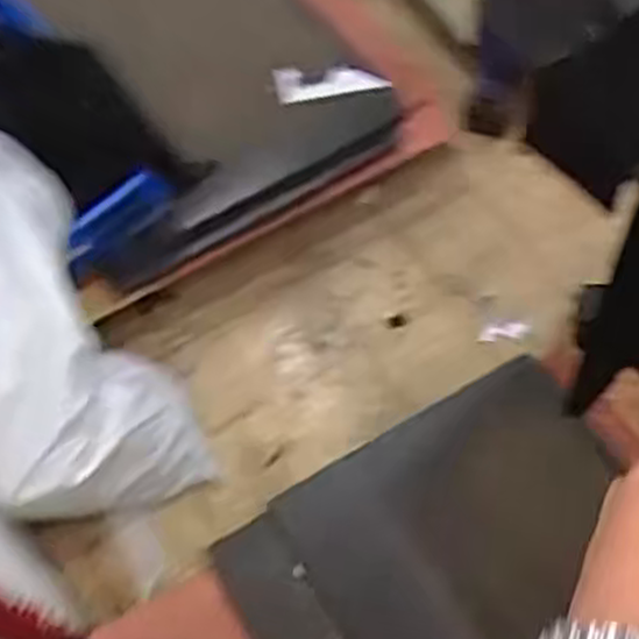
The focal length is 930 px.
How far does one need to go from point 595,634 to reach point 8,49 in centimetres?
135.5

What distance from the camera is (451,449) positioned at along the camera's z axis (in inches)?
61.15

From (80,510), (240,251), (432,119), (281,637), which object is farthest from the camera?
(432,119)

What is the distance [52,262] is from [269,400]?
0.448 meters

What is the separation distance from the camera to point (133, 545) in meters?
1.581

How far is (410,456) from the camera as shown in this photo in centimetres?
154.5

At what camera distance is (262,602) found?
4.524 feet

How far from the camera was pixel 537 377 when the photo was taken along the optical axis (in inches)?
61.66

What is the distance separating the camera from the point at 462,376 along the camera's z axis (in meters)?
1.777

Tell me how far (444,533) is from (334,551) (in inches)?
7.44

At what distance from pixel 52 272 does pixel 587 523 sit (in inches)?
38.13

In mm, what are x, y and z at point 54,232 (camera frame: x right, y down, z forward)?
(-403, -130, 1530)

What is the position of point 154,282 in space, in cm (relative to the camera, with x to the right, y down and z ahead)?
(-27.8, -6.0, 166.7)

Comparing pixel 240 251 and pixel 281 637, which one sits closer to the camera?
pixel 281 637

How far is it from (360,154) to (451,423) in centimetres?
56.1

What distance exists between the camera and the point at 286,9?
2128 millimetres

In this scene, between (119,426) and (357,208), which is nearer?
(119,426)

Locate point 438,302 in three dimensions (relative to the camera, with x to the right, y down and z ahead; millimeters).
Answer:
(240, -35, 1884)

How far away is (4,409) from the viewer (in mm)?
1482

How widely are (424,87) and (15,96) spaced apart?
845 mm

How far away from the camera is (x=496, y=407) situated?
155.8cm

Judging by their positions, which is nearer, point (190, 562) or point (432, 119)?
point (190, 562)

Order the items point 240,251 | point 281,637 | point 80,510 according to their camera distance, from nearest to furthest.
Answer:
point 281,637, point 80,510, point 240,251
